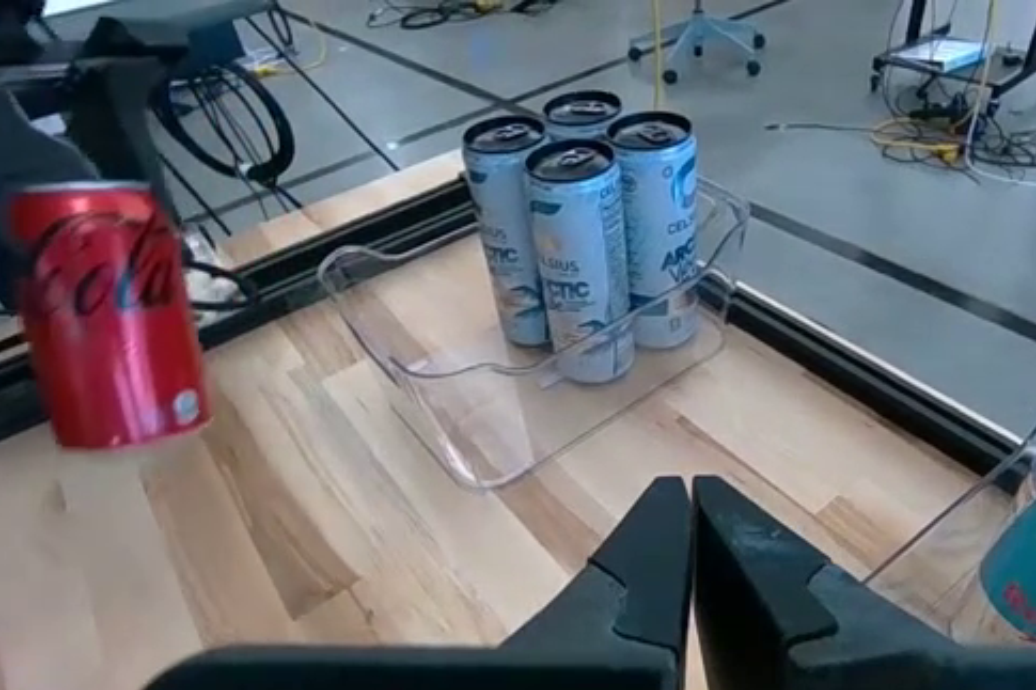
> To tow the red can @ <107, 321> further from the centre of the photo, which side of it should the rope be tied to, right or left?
left
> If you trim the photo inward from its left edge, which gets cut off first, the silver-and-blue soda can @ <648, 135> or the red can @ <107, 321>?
the red can
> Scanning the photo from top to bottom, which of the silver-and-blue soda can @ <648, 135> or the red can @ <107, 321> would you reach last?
the red can
